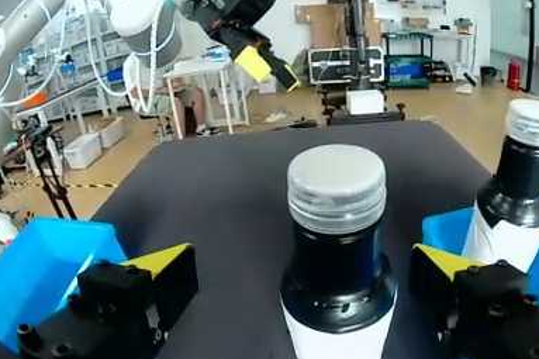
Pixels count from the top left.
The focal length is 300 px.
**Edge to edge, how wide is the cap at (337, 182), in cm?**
3.6 centimeters

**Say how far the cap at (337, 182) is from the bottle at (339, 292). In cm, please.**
5.4 centimeters

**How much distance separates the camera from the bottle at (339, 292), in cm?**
12.1 centimeters

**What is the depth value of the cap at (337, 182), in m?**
0.107 meters

